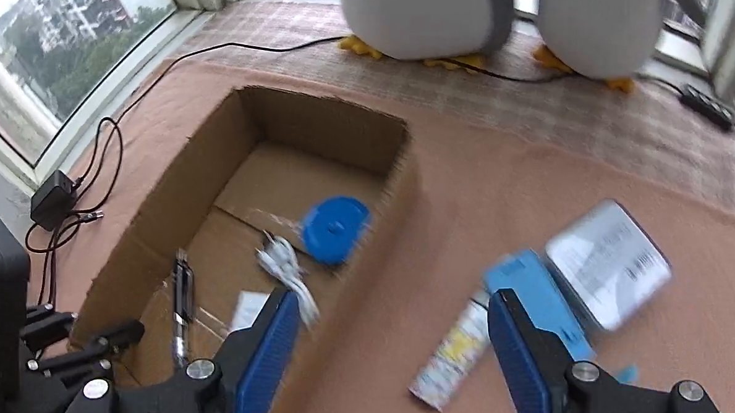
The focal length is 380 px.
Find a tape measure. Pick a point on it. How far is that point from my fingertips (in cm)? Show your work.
Where the fingertips would meet: pixel (395, 302), depth ≈ 12.9 cm
Tape measure: pixel (335, 230), depth ≈ 25.4 cm
Forward = object depth − fingertip depth = 25.4 − 12.9 = 12.5 cm
Right of the fingertips ≈ -3.9 cm
Down from the fingertips ≈ -1.4 cm
Total distance = √(forward² + right² + down²) = √(12.5² + (-3.9)² + (-1.4)²) = 13.2 cm
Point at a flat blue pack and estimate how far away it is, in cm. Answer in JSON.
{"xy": [539, 299], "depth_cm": 20.9}
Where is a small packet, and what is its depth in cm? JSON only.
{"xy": [451, 355], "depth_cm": 21.0}
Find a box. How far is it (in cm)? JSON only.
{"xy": [321, 126], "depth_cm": 28.4}
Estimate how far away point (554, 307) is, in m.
0.204
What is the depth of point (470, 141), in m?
0.302
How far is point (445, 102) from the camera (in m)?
0.335
